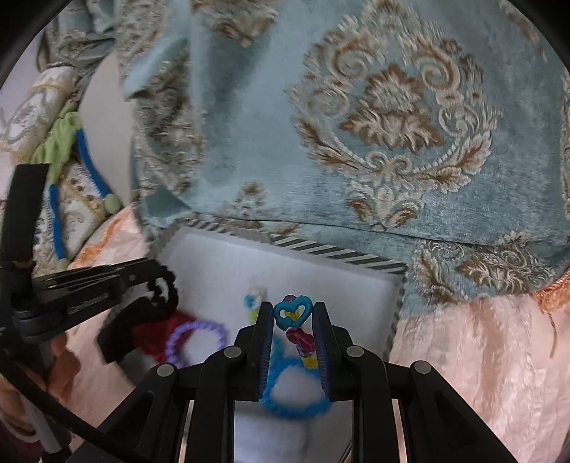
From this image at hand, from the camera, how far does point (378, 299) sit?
0.195 m

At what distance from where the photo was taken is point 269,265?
258mm

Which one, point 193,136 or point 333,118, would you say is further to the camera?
point 193,136

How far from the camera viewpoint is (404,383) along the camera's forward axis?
57 millimetres

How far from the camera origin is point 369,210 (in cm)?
22.0

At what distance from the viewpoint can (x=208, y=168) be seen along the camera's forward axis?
31.3cm

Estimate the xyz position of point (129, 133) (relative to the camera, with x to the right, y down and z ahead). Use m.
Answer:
(-0.372, -0.248, 0.404)

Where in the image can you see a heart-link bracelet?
[291,312]

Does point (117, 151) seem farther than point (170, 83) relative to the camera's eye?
Yes

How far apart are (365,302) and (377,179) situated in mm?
123

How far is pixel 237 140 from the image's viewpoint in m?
0.264

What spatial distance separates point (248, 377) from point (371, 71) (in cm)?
25.1

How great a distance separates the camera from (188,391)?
2.27 inches

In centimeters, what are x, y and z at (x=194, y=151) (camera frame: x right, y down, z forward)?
(-14.2, -12.8, 31.5)

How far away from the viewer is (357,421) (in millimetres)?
43

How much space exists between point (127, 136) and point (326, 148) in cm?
49.9

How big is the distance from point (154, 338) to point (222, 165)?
24.1 centimetres

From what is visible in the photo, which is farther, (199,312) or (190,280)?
(190,280)
